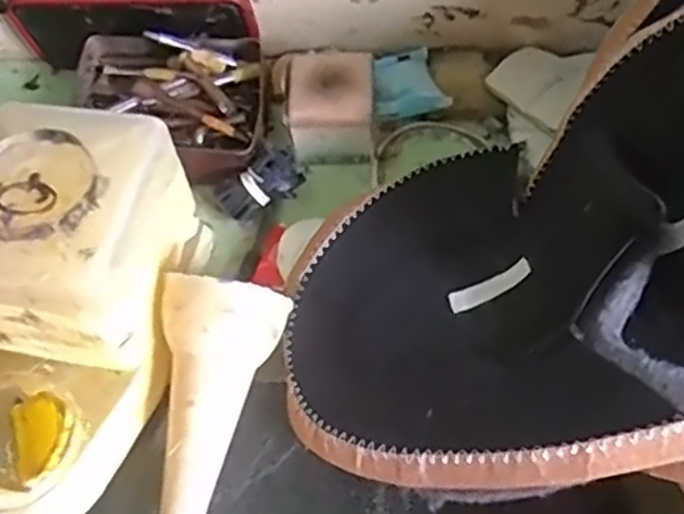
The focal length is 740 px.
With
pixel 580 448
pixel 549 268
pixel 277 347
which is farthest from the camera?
pixel 277 347

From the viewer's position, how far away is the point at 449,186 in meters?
0.46

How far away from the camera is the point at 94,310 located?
0.36m

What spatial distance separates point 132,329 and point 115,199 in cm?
7.0

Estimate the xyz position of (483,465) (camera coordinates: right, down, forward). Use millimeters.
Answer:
(66, 97, 346)

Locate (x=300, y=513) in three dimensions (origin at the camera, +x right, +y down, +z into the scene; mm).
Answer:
(-23, 141, 411)

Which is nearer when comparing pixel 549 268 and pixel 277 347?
pixel 549 268

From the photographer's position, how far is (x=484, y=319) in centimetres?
39.8

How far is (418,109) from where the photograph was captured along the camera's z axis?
1.685 ft

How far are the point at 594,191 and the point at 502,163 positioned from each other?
0.314ft

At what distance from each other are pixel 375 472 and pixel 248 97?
0.905ft

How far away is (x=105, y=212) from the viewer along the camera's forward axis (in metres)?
0.36

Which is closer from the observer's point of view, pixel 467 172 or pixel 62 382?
pixel 62 382

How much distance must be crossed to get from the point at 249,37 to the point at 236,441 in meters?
0.27

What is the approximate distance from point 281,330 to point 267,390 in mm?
43

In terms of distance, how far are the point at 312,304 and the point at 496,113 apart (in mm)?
192

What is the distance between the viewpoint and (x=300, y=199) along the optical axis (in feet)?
1.65

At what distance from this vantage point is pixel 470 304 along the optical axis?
40.8 centimetres

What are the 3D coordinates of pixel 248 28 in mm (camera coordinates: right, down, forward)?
(-64, -155, 506)

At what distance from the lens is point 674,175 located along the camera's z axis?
36.8 cm

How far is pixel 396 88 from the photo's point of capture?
51.5 cm

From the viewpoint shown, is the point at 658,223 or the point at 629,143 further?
the point at 629,143

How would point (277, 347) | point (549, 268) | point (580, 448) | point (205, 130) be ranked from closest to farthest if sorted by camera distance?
point (580, 448) → point (549, 268) → point (277, 347) → point (205, 130)
